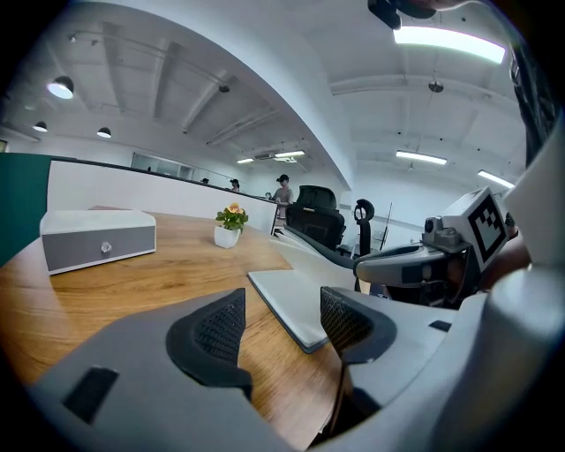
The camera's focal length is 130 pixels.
Which of the spot near (x=291, y=296) and the surface at (x=271, y=143) is the camera farther from? the surface at (x=271, y=143)
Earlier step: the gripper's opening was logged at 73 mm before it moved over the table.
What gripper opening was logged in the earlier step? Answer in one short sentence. The gripper opening was logged at 73 mm.
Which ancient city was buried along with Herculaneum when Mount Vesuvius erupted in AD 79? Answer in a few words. Pompeii
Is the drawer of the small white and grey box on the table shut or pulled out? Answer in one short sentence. The drawer is shut.
Along the viewing direction, how far away is the surface at (x=251, y=160) (feet)? approximately 18.1 ft
Guess how far the surface at (x=378, y=193) is from the lens. In feet, please. approximately 11.9 ft
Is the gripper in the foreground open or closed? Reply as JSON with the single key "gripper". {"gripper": "open"}
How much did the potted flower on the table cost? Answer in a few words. Can't tell from the photo.
